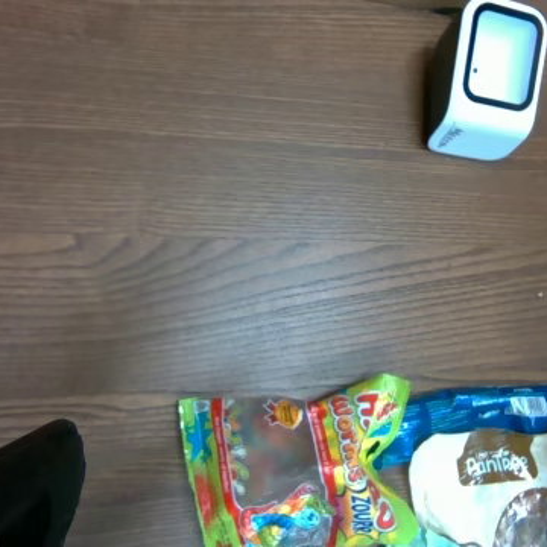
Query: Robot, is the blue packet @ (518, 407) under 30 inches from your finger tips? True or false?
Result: True
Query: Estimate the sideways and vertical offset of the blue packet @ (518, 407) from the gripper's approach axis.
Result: Right 6.3 inches, down 8.7 inches
